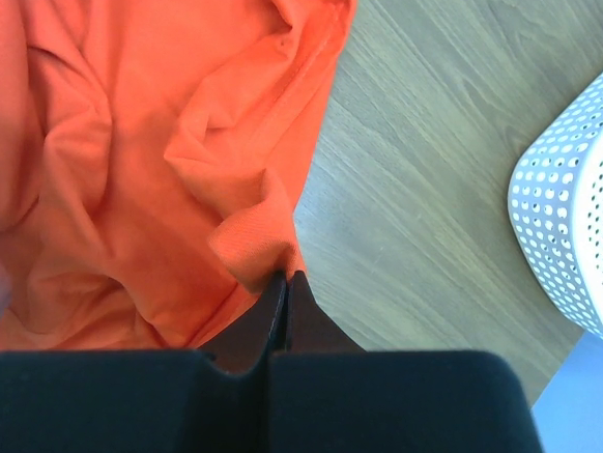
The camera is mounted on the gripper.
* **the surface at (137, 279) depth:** 24.2 centimetres
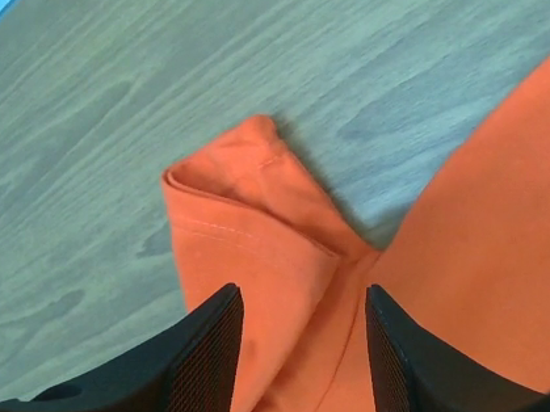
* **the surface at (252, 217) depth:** 20.1 centimetres
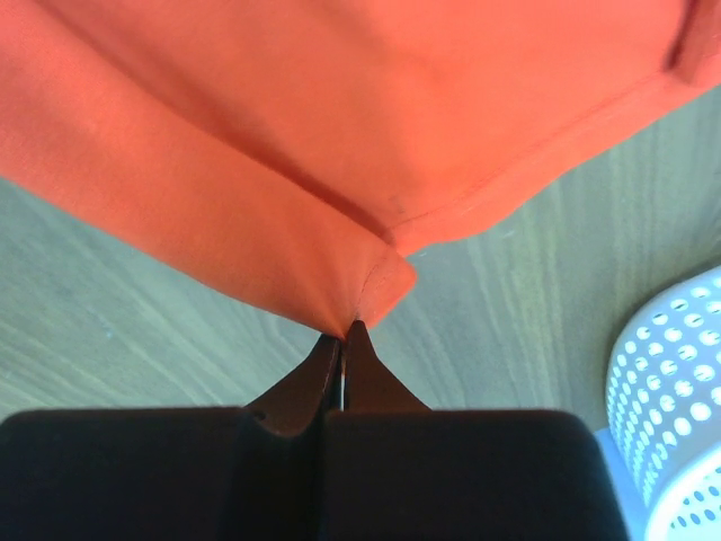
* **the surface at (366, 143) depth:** 15.6 centimetres
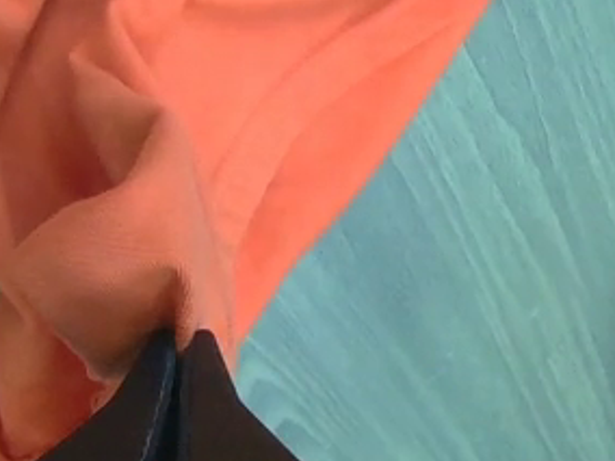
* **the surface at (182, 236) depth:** 13.8 centimetres
